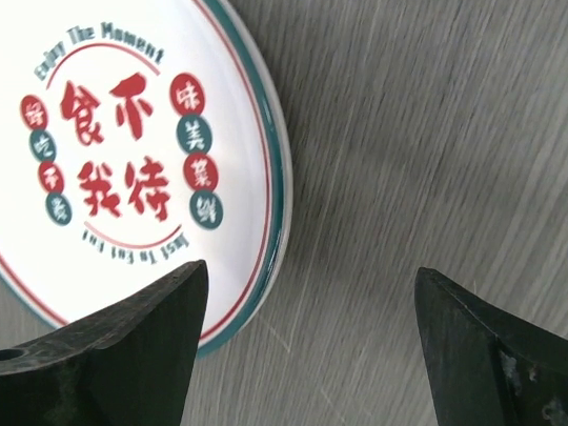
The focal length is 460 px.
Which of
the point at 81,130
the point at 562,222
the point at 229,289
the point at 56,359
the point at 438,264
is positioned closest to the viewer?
the point at 56,359

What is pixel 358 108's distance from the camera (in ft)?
0.585

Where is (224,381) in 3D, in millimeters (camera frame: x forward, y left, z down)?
(250, 32, 93)

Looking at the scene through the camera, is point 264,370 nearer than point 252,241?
No

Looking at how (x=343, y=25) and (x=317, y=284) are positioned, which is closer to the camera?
(x=343, y=25)

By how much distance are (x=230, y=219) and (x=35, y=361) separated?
13.0 centimetres

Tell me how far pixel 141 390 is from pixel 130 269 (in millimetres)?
147

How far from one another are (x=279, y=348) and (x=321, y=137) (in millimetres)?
108

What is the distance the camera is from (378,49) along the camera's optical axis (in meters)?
0.170

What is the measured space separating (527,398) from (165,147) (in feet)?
0.581

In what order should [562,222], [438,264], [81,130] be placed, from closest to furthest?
[562,222], [438,264], [81,130]

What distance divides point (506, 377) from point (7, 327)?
1.122 ft

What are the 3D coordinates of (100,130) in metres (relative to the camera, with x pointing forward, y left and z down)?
(0.222, 0.086, -0.039)

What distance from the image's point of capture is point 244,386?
0.244m

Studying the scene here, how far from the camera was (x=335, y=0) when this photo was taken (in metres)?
0.172

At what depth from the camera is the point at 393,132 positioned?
17.5cm

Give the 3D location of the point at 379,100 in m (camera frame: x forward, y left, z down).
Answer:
(0.174, -0.037, -0.043)

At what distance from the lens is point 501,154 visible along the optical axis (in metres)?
0.159

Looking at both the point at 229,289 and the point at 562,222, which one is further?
the point at 229,289

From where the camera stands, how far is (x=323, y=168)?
192 millimetres

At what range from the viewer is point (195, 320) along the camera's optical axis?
14.1 centimetres

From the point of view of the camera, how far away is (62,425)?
6.9 centimetres

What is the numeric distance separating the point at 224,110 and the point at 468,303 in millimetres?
124
